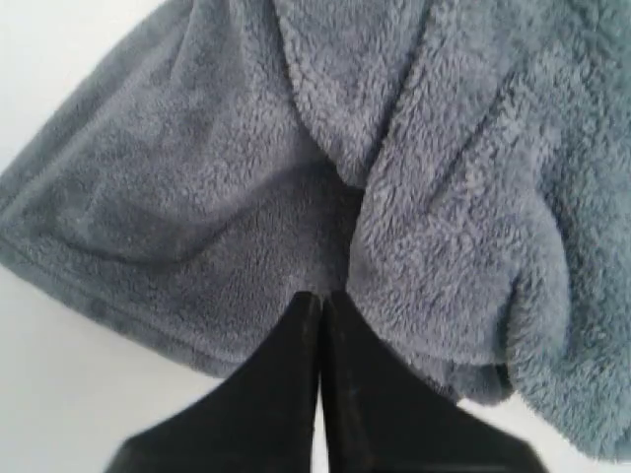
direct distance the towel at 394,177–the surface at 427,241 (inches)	0.9
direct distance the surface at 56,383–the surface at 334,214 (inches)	7.0
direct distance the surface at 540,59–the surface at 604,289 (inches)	2.9
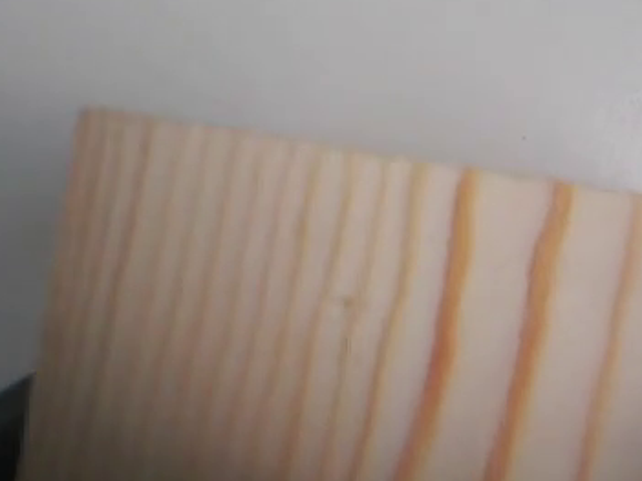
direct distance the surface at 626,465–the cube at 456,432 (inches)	0.6
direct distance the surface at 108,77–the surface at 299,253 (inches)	3.8
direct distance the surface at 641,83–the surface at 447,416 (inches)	3.9
